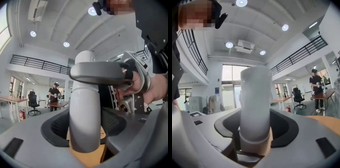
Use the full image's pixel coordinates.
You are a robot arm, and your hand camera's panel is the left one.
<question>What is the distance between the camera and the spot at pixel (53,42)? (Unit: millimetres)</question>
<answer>4759 millimetres</answer>
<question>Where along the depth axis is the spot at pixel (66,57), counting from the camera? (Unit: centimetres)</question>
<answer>617.6 centimetres</answer>
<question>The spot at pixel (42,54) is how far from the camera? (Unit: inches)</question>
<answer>161.0 inches</answer>
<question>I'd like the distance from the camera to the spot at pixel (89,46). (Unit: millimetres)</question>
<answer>6221 millimetres</answer>
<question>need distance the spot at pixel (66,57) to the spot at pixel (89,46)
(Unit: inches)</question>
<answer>144.3 inches</answer>
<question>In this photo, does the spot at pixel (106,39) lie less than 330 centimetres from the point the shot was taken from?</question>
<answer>no</answer>
